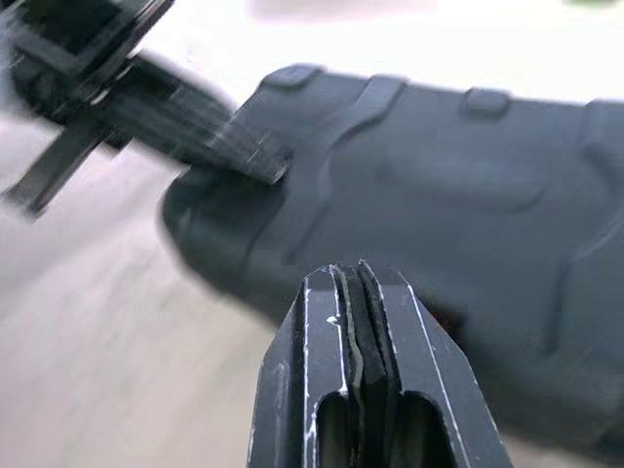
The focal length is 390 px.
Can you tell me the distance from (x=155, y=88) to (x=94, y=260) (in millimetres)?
127

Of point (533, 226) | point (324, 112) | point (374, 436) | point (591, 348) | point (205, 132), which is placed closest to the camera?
point (374, 436)

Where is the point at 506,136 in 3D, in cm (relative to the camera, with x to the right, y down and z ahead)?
(8.0, -4.1, 15.1)

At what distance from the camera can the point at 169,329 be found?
0.621ft

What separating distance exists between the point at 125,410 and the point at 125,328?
41 mm

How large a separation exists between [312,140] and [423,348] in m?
0.119

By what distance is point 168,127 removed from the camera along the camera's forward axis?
14.2 cm

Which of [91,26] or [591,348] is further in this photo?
[91,26]

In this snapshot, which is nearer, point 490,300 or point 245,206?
point 490,300

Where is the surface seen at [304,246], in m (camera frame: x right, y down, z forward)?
(0.000, 0.003, 0.132)

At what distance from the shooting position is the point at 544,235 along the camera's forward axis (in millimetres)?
117

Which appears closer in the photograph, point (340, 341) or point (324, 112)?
point (340, 341)

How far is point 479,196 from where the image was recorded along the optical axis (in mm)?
133

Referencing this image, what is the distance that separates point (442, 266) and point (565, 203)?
1.96 inches

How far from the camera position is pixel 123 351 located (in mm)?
186

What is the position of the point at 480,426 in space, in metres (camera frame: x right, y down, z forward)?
(0.024, 0.026, 0.053)

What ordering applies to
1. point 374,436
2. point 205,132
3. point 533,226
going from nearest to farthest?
point 374,436 → point 533,226 → point 205,132

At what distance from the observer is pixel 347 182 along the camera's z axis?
5.80 inches

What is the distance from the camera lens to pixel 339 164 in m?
0.154

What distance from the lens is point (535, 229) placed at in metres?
0.119

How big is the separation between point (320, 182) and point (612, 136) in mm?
111

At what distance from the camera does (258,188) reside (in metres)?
0.152

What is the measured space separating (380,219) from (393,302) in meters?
0.066
